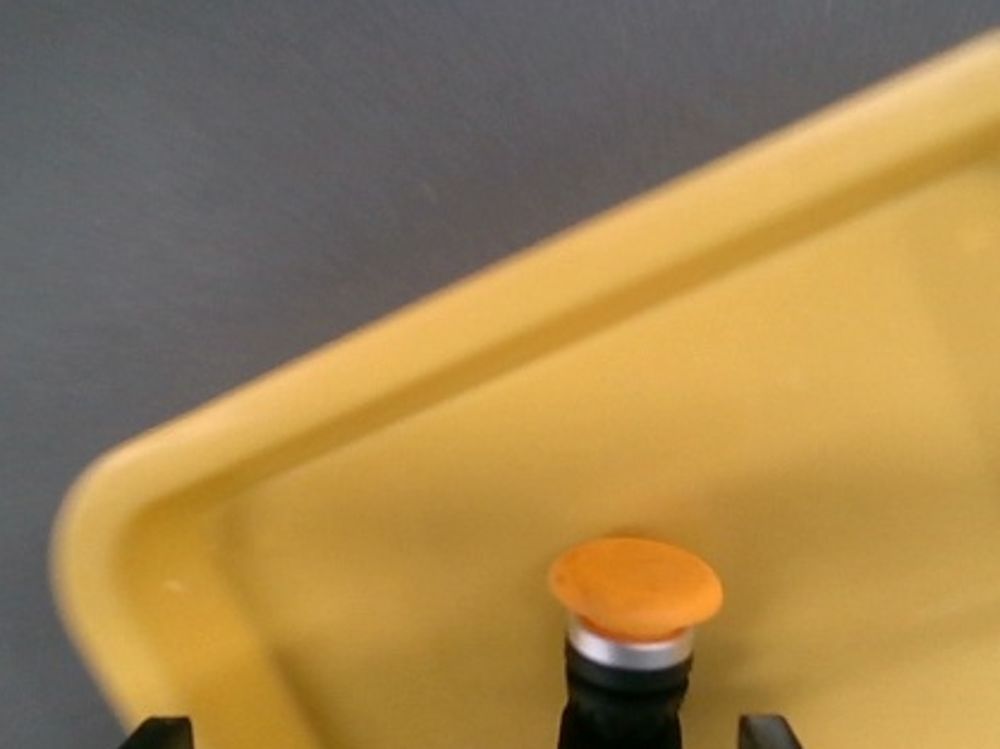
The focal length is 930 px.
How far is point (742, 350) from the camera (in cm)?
21.5
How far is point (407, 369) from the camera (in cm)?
19.9
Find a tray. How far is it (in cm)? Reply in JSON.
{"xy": [919, 360], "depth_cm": 20.9}
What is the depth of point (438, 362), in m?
0.199
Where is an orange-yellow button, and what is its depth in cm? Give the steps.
Pixel: (637, 587)
Endpoints: (551, 588), (721, 588)
Apparent size = 721 - 551 = 170 px
Real size ~ 3.8 cm
Distance from the camera = focal length * real size / apparent size = 930 * 3.8 / 170 = 20.8 cm
